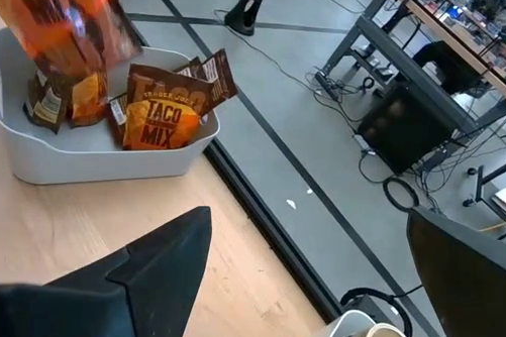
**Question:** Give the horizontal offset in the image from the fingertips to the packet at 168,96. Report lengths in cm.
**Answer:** left 12.2 centimeters

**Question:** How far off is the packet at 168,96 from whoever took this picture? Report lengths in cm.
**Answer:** roughly 32.6 centimeters

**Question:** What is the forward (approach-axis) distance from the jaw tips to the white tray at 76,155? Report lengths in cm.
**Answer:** roughly 17.6 centimeters

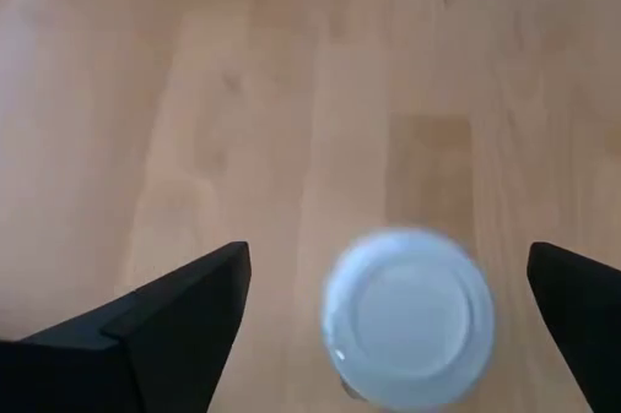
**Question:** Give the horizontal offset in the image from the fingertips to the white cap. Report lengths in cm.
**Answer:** right 0.4 centimeters

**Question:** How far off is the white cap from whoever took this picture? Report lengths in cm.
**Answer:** roughly 9.9 centimeters

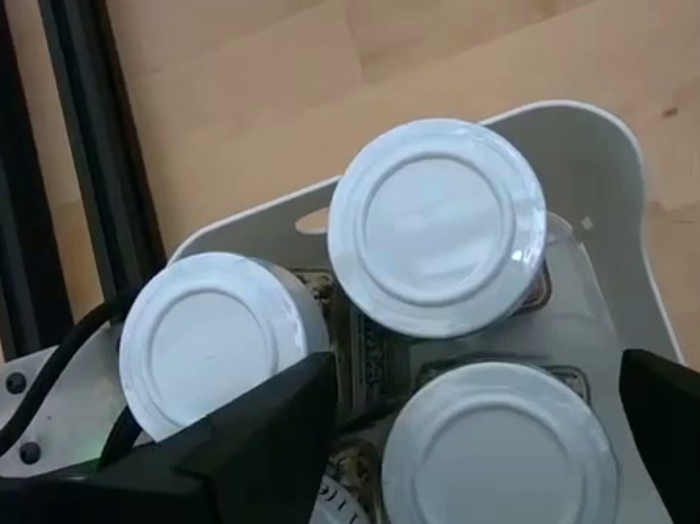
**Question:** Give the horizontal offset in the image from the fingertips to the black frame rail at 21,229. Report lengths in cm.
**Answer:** left 18.7 centimeters

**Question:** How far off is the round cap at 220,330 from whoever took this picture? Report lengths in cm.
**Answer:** roughly 10.6 centimeters

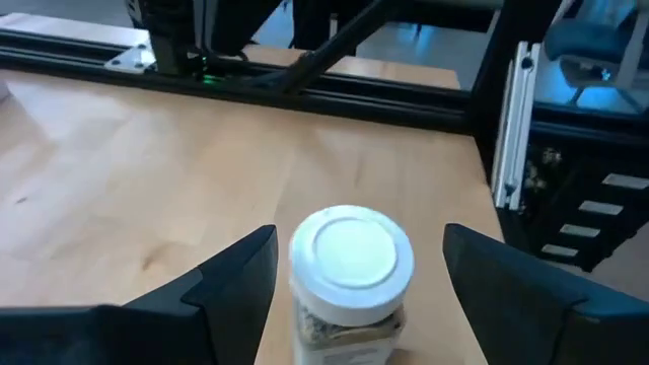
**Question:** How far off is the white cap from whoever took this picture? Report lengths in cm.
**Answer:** roughly 11.6 centimeters

